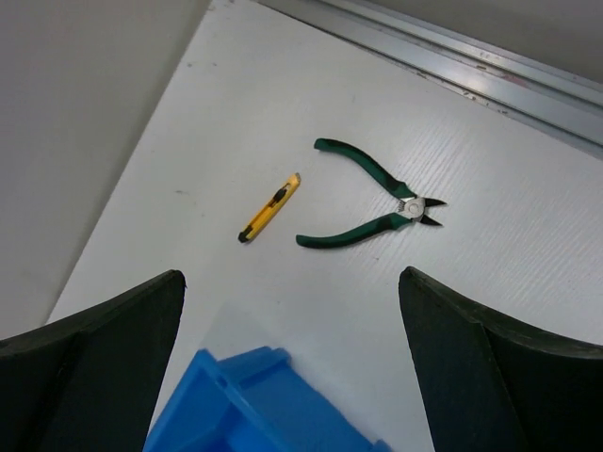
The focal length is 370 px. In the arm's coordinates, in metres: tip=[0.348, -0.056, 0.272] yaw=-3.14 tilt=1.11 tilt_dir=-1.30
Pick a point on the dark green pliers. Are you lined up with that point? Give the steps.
Dark green pliers: pixel (411, 206)
Going straight down, the gripper lands at: (416, 284)
Error right in the picture ≈ 0.002 m
Error up in the picture ≈ 0.075 m
Picture right, in the arm's axes = (cos(yaw), sin(yaw)) = (cos(-3.14), sin(-3.14)) = (-1.000, -0.002)
Picture up, in the arm's axes = (-sin(yaw), cos(yaw)) = (0.002, -1.000)
Move = error right × picture right + error up × picture up = 0.002 × (-1.000, -0.002) + 0.075 × (0.002, -1.000) = (-0.002, -0.075) m
Target = tip + move = (0.348, -0.056) + (-0.002, -0.075) = (0.346, -0.131) m
Length of the move = √((-0.002)² + (-0.075)²) = 0.075 m
Lined up (within 0.02 m)? 0.075 ≥ 0.02, so no
